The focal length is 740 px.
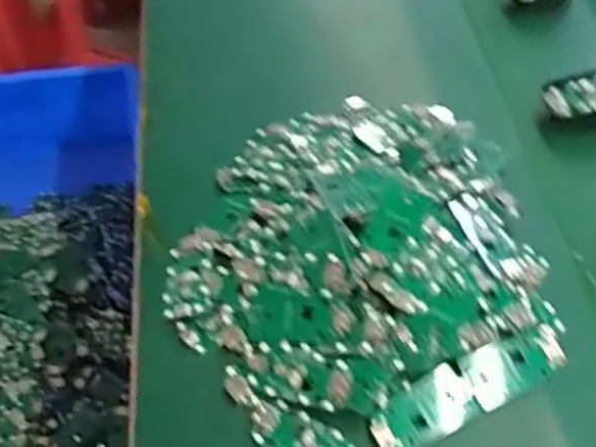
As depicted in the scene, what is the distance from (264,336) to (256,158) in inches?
6.16

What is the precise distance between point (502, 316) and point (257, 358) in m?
0.154

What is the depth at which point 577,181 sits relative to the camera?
2.039 ft

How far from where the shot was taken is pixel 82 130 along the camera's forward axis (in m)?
1.113

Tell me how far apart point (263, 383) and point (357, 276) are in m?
0.090

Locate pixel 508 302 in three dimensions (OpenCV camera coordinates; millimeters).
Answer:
(134, 50, 473)

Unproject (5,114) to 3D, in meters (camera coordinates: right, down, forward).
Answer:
(-0.420, -0.156, 1.061)

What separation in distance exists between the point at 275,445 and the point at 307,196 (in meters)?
0.171

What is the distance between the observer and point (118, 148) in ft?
3.798

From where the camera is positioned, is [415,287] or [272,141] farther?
[272,141]

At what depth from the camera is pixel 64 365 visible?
83.6 centimetres

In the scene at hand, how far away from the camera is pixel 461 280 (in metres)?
0.475

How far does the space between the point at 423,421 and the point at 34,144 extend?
86.9 centimetres

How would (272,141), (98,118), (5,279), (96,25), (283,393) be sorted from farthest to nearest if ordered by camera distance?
(96,25) > (98,118) > (5,279) > (272,141) > (283,393)

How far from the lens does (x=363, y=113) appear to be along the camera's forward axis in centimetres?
58.9

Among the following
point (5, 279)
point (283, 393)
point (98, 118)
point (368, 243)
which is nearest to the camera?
point (283, 393)

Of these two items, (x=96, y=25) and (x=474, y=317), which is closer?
(x=474, y=317)

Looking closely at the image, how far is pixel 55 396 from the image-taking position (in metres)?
0.821

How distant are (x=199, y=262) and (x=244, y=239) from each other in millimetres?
36

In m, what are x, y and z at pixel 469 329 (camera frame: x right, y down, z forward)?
(0.105, 0.065, 0.455)

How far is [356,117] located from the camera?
1.920 feet

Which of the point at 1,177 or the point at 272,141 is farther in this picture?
the point at 1,177

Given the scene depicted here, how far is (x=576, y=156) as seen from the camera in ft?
2.012
